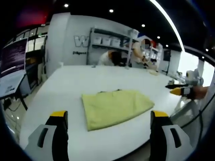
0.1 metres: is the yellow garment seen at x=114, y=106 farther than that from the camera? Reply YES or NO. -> YES.
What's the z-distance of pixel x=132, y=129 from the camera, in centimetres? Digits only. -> 21.4
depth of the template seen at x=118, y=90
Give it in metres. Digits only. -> 0.485
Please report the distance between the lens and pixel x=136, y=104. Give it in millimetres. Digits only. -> 356
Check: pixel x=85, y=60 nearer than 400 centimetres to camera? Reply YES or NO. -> YES.
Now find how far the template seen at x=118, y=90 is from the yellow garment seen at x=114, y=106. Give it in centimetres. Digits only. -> 17.6
